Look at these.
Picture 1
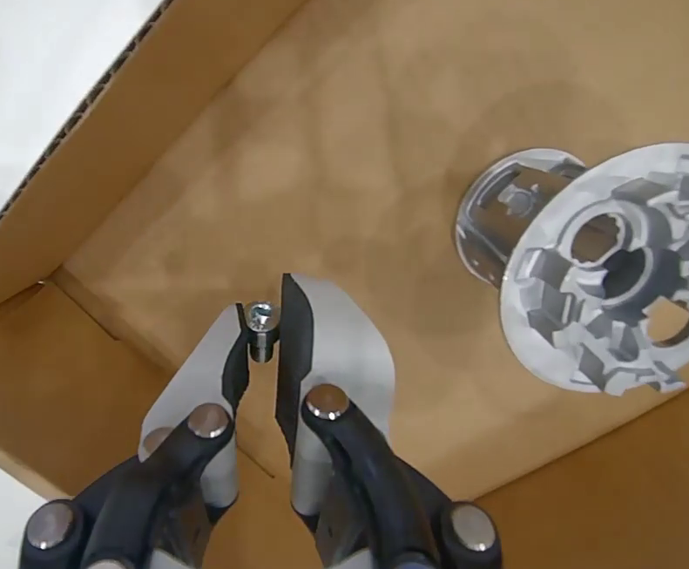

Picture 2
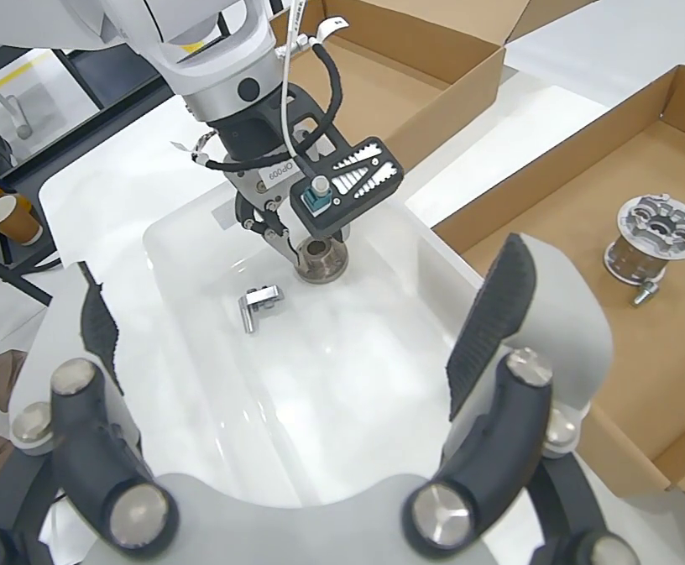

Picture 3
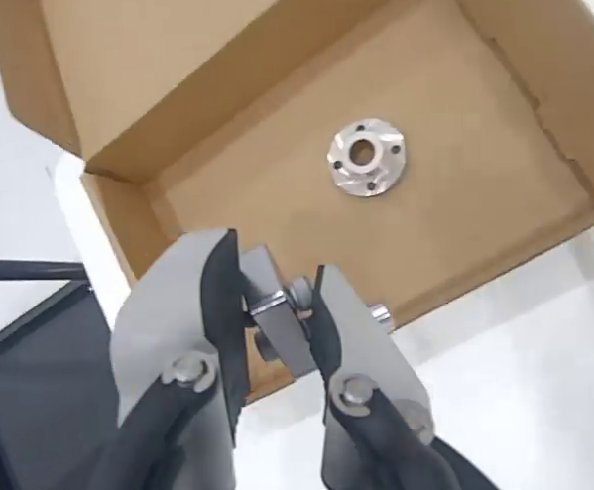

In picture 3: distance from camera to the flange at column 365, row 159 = 349 mm
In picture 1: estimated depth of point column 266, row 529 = 175 mm
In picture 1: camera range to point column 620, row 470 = 180 mm
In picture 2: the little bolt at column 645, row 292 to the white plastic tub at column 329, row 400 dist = 264 mm
